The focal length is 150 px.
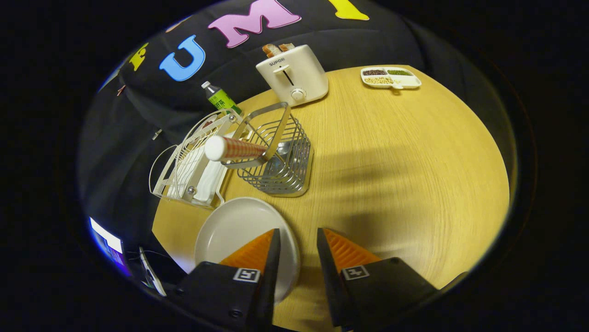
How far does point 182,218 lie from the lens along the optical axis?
0.323m

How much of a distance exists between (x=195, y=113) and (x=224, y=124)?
72.7cm

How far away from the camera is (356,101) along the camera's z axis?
0.869 ft

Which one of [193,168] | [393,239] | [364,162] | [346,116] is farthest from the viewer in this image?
[193,168]

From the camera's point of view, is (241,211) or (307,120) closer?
(241,211)

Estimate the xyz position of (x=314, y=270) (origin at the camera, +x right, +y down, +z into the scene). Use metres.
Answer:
(0.018, 0.126, 0.134)

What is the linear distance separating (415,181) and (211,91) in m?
0.565

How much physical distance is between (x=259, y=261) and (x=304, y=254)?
0.279 ft

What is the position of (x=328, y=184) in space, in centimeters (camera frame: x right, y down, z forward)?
(3.9, 1.8, 19.1)

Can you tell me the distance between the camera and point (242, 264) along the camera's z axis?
77 millimetres

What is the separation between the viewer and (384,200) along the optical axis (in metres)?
0.148

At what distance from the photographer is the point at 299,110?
32.4 cm

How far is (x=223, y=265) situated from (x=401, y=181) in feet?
0.637

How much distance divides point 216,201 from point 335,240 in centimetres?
25.6

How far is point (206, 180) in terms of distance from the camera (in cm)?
33.0

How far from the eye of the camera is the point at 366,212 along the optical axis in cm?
15.0

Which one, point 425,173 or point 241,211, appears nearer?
point 425,173

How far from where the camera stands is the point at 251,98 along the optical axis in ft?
1.862

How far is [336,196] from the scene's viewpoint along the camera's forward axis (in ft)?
0.585

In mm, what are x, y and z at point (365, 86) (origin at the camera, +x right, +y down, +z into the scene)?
(164, -241, 286)

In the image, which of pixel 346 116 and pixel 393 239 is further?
pixel 346 116

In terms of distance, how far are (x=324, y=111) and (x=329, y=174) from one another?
6.66 inches

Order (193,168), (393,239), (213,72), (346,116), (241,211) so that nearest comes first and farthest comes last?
(393,239) → (241,211) → (346,116) → (193,168) → (213,72)
